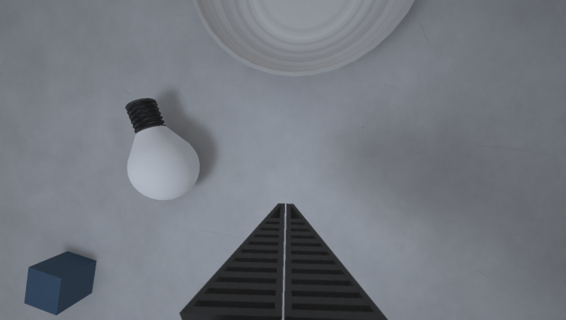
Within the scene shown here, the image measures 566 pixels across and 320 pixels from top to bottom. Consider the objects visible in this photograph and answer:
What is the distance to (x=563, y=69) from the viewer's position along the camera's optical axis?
197mm

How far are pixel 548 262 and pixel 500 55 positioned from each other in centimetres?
16.9

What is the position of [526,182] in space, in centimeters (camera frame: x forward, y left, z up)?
(20.6, -19.3, -1.8)

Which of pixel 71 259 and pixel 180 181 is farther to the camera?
pixel 71 259

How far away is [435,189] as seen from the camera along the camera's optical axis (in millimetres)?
218

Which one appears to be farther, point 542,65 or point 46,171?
point 46,171

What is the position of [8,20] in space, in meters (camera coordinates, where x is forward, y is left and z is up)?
(0.281, 0.297, 0.151)

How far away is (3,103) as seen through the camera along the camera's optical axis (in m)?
0.29

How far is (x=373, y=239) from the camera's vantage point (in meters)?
0.23

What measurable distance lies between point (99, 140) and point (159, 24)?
0.13m

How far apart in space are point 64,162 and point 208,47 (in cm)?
20.1

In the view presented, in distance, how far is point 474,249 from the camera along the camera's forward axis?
0.21 meters

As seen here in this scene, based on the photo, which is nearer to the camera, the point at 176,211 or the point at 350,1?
the point at 350,1

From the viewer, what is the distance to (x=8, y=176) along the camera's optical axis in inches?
11.57

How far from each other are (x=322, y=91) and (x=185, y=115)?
0.13 m

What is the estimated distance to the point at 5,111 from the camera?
289 mm

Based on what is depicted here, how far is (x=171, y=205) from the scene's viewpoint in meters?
0.26

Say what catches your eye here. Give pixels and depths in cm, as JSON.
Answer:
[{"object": "bulb", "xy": [159, 155], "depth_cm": 20.2}, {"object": "cube", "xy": [59, 282], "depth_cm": 24.4}]
